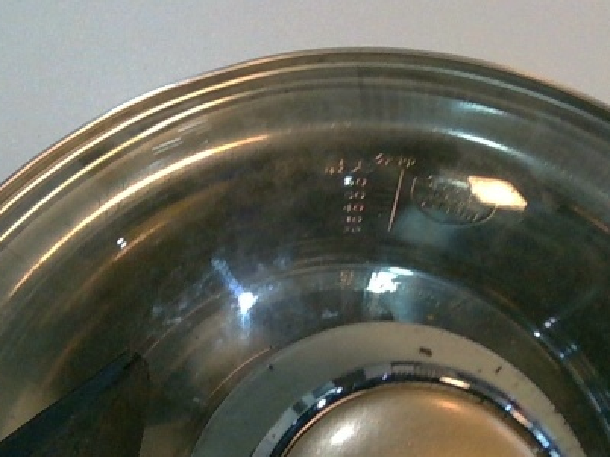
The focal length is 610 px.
What distance separates the spot at pixel (422, 424) from the camera?
A. 4.5 centimetres
B. 8.1 centimetres
B
Depth reading at the spot at pixel (286, 434)?
A. 8.3 centimetres
B. 12.8 centimetres
C. 5.3 centimetres
A
whether the spot at pixel (117, 34) is farther from the viewer than the spot at pixel (446, 454)
A. No
B. Yes
B
distance from the spot at pixel (70, 222) to the spot at pixel (446, 454)?
A. 20.9 centimetres
B. 11.3 centimetres
C. 6.2 centimetres
B
If I'm looking through this camera, how far away is the spot at pixel (242, 73)?
A. 31.7 centimetres
B. 9.0 centimetres
C. 16.9 centimetres
D. 4.8 centimetres
C
I want to know how far the spot at pixel (377, 82) is from the spot at pixel (117, 34).
A. 23.5 centimetres
B. 8.7 centimetres
C. 14.3 centimetres
A
